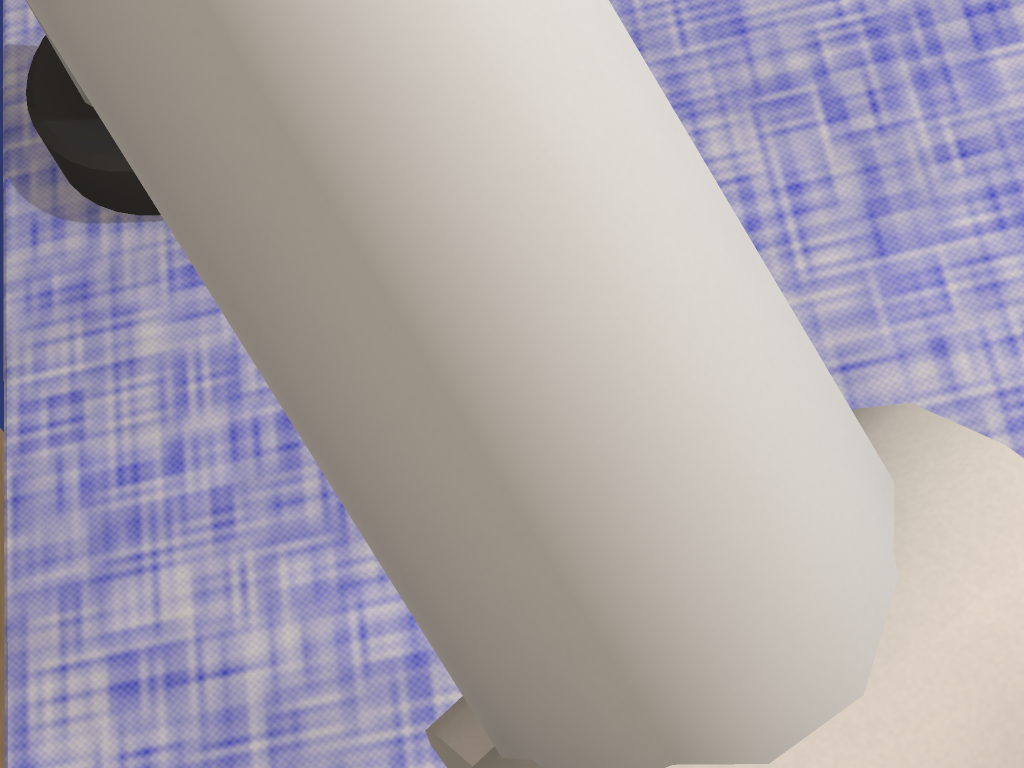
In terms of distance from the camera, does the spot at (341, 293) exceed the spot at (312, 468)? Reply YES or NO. NO
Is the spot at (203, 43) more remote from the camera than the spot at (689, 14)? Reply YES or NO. NO
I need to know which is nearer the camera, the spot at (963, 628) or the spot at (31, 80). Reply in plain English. the spot at (963, 628)
